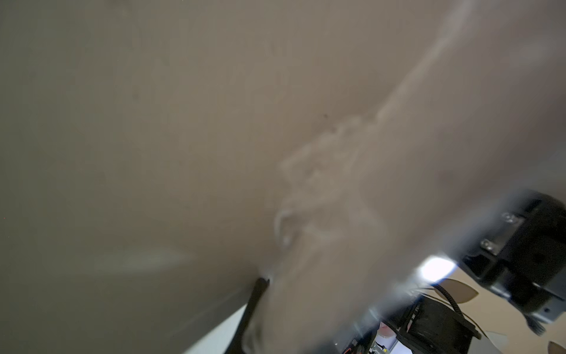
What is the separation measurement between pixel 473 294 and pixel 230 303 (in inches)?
29.64

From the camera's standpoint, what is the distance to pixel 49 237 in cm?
3.6

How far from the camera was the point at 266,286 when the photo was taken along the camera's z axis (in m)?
0.089

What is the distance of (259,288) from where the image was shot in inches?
3.29

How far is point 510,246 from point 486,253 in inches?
0.70

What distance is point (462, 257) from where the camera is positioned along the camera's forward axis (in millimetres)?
161

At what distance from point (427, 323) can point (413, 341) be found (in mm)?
36

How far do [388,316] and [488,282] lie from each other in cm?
26.8

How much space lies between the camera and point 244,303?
0.090 meters

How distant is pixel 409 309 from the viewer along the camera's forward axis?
0.354 m

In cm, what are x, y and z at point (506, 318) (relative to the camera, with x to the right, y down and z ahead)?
(56.6, 33.6, 49.6)

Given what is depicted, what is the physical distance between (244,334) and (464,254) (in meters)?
0.189

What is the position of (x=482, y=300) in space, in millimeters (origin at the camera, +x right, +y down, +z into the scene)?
(535, 312, 526)

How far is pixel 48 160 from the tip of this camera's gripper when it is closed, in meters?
0.091

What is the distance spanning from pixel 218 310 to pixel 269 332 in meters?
0.022

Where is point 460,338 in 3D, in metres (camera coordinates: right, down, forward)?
(0.285, 0.244, 0.315)

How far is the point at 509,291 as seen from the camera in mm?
148

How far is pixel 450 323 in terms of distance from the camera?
0.328 m

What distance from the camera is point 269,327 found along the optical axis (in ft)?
0.251
